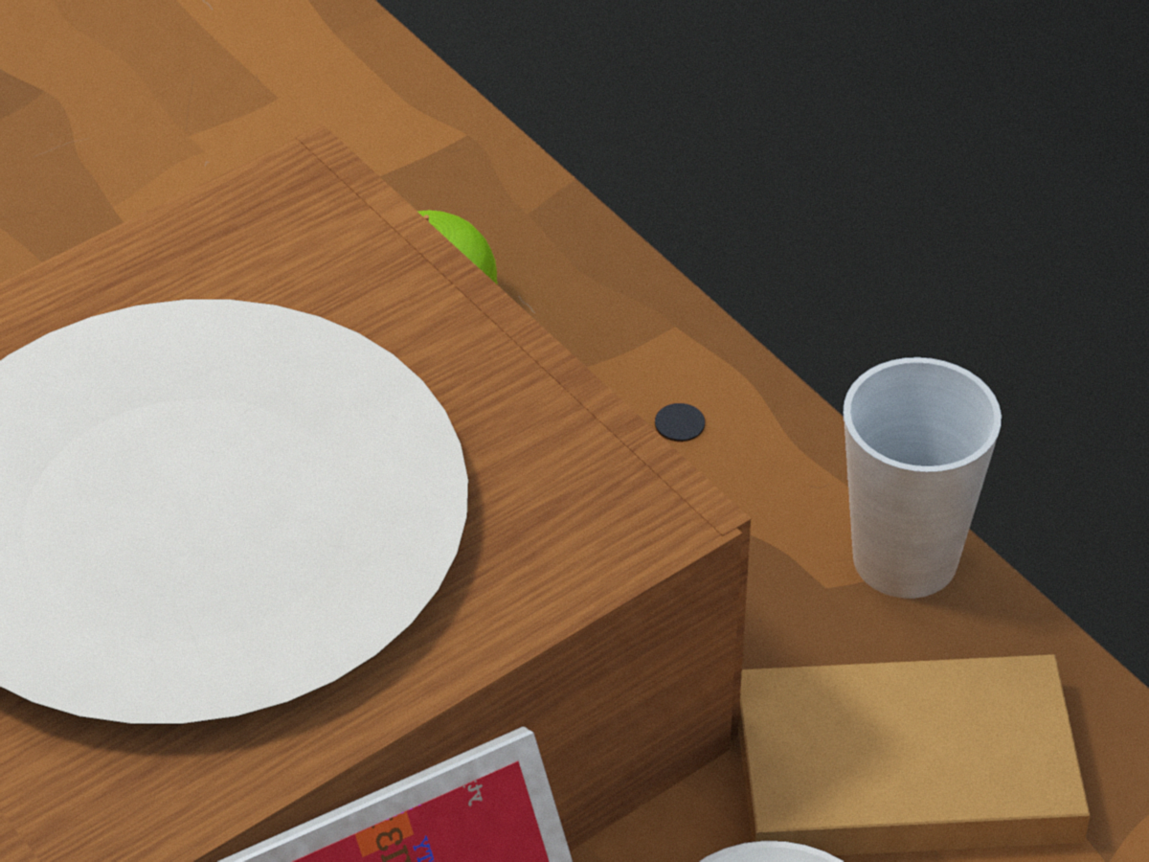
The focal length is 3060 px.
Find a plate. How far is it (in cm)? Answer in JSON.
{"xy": [214, 509], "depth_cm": 128.9}
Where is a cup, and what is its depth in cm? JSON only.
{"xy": [909, 501], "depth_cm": 139.3}
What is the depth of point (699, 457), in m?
1.518
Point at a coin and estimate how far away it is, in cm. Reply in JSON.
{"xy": [680, 422], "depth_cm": 153.1}
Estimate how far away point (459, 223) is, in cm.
154.8
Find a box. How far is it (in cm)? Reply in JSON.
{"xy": [911, 756], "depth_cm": 136.4}
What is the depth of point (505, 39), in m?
2.228
